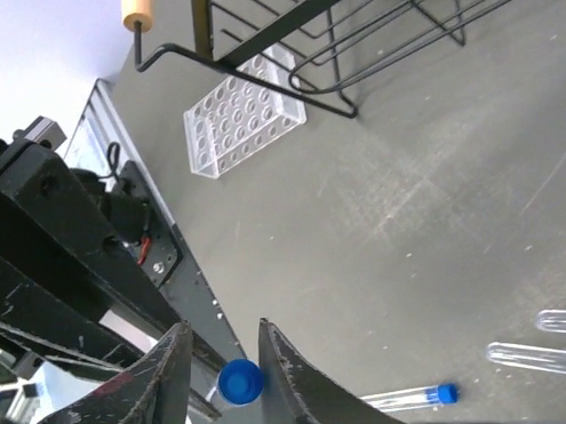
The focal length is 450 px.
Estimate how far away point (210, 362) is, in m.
0.187
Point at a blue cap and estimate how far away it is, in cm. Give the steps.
Position in the image: (240, 383)
Edges: (224, 399), (256, 366)
Apparent size = √((256 - 224)² + (399 - 366)²) = 46 px
Real size ≈ 1.3 cm
Depth = focal length · real size / apparent size = 450 · 1.3 / 46 = 12.7 cm
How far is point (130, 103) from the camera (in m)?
0.666
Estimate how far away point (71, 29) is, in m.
0.665
